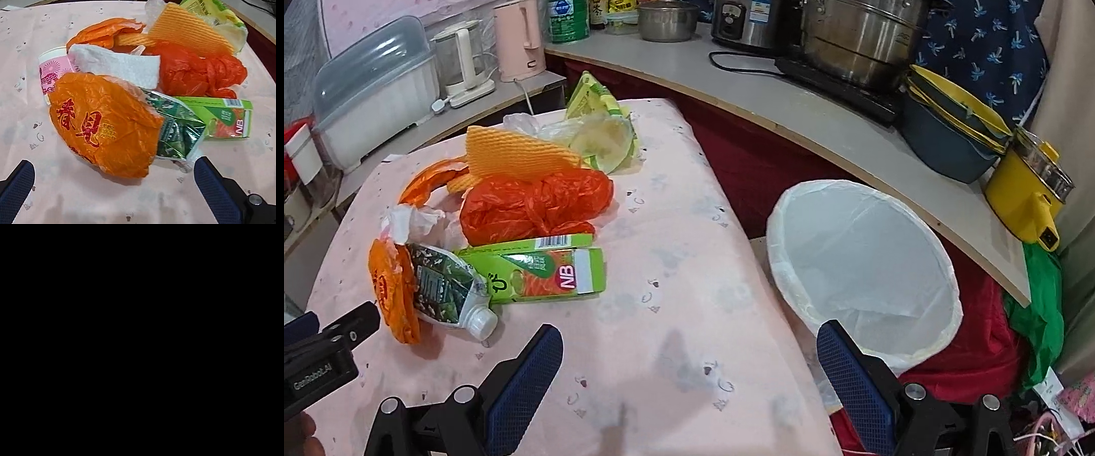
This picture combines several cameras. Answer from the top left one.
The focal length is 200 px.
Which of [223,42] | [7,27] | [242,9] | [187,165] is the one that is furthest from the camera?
[242,9]

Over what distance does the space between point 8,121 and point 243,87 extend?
0.387 m

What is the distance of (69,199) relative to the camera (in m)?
0.186

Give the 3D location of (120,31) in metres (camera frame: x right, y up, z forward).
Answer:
(-0.024, 0.120, 0.274)

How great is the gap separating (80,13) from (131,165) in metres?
0.380

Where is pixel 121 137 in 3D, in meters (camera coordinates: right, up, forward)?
(-0.015, -0.023, 0.176)

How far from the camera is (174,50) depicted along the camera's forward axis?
25.2 cm

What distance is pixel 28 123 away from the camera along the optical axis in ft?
0.753

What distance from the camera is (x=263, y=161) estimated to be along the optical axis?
0.239m

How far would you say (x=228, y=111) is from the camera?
0.240m

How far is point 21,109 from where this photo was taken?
23.9 centimetres

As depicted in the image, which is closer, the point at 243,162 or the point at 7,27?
the point at 243,162

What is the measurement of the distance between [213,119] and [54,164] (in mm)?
200

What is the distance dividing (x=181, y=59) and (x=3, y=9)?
0.531 meters

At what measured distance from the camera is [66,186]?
0.194 meters

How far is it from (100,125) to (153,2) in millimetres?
278

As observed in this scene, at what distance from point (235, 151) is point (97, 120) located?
7.54 inches

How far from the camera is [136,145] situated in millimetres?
170

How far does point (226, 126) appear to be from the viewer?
241 mm

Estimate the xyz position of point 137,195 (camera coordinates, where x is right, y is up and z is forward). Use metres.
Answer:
(0.002, -0.091, 0.199)

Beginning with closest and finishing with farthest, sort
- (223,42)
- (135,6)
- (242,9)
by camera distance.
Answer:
(223,42) < (135,6) < (242,9)

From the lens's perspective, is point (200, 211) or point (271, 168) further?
point (271, 168)

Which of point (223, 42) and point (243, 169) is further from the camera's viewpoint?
point (223, 42)
